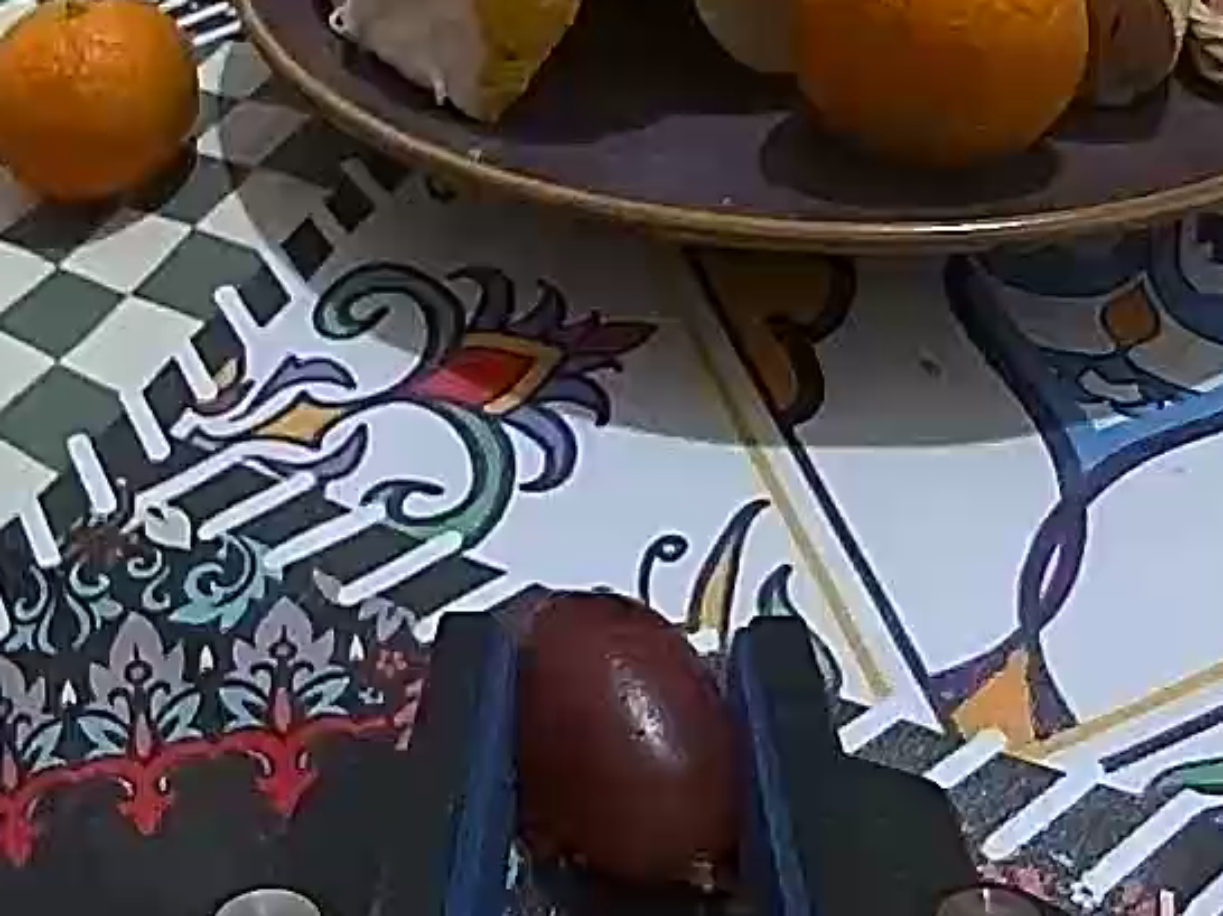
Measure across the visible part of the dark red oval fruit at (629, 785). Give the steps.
Physical span ~ 2.5 cm
Edges: (626, 887), (635, 600)
Span in the image = sqrt((635 - 626)**2 + (887 - 600)**2) = 287 px
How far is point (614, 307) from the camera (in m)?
0.171
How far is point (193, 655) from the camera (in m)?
0.137
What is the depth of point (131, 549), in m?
0.147
